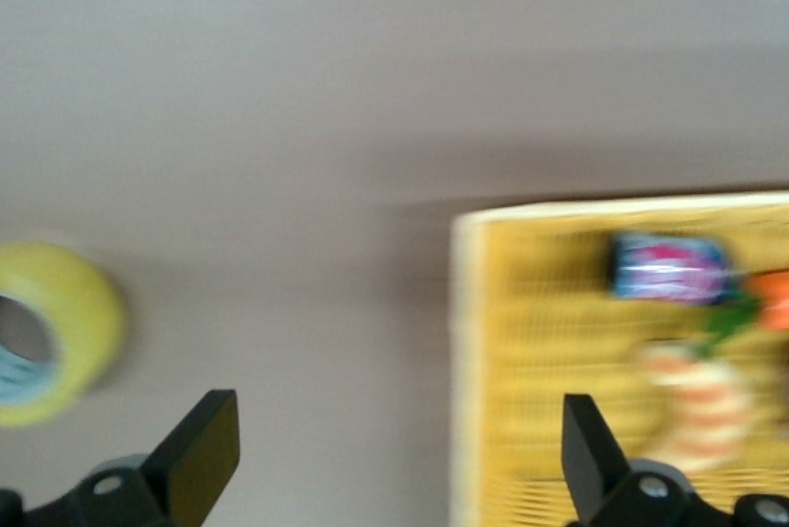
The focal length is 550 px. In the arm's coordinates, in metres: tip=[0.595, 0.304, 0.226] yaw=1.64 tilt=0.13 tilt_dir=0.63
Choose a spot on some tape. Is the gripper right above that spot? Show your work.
Tape: pixel (73, 299)
Going straight down, the gripper lands at: (401, 218)
Error right in the picture ≈ -0.217 m
Error up in the picture ≈ -0.043 m
Picture right, in the arm's axes = (cos(yaw), sin(yaw)) = (cos(1.64), sin(1.64)) = (-0.069, 0.998)
Picture up, in the arm's axes = (-sin(yaw), cos(yaw)) = (-0.998, -0.069)
Move = error right * picture right + error up * picture up = -0.217 * (-0.069, 0.998) + (-0.043) * (-0.998, -0.069) = (0.058, -0.214) m
Target = tip + move = (0.595, 0.304) + (0.058, -0.214) = (0.653, 0.090) m
Length of the move = sqrt(0.058^2 + (-0.214)^2) = 0.222 m
Lined up (within 0.02 m)? 0.222 >= 0.02, so no
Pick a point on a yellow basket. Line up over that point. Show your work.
Yellow basket: pixel (540, 330)
Going straight down, the gripper lands at: (401, 218)
Error right in the picture ≈ 0.100 m
Error up in the picture ≈ -0.089 m
Picture right, in the arm's axes = (cos(yaw), sin(yaw)) = (cos(1.64), sin(1.64)) = (-0.069, 0.998)
Picture up, in the arm's axes = (-sin(yaw), cos(yaw)) = (-0.998, -0.069)
Move = error right * picture right + error up * picture up = 0.100 * (-0.069, 0.998) + (-0.089) * (-0.998, -0.069) = (0.082, 0.106) m
Target = tip + move = (0.595, 0.304) + (0.082, 0.106) = (0.677, 0.410) m
Length of the move = sqrt(0.082^2 + 0.106^2) = 0.134 m
Lined up before the move (within 0.02 m)? 0.134 >= 0.02, so no
